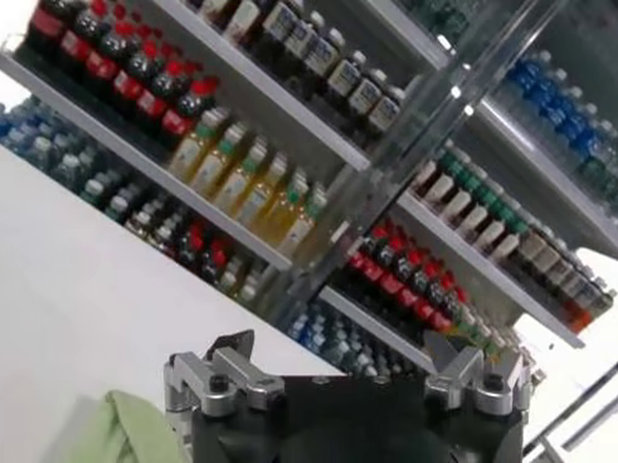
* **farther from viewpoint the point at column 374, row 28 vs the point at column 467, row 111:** The point at column 374, row 28
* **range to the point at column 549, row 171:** 1.211 m
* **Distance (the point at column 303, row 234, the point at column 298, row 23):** 0.549 m
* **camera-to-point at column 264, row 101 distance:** 1.348 m
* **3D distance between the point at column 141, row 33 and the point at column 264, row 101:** 0.399 m
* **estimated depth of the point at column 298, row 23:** 1.055 m
